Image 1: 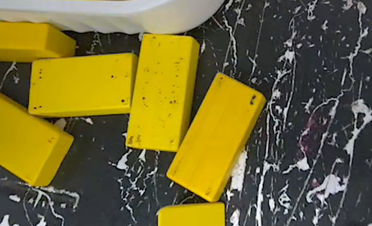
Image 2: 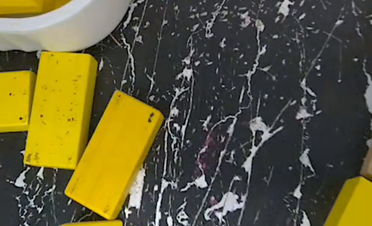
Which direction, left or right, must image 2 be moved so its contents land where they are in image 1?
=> right
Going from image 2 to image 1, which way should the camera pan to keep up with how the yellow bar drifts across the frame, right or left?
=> right
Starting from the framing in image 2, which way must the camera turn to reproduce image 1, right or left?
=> left
